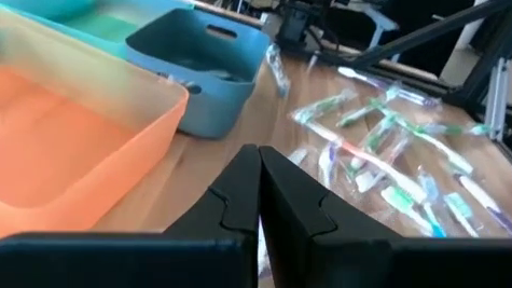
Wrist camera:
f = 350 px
<question>To centre the toothbrush at (470, 184) by trimming the frame, which side should I trim, right or left?</question>
<answer>left</answer>
<question>If the next step is backing off from the toothbrush at (470, 184), which way, left or right in the camera image, should the gripper head?</question>
<answer>left</answer>
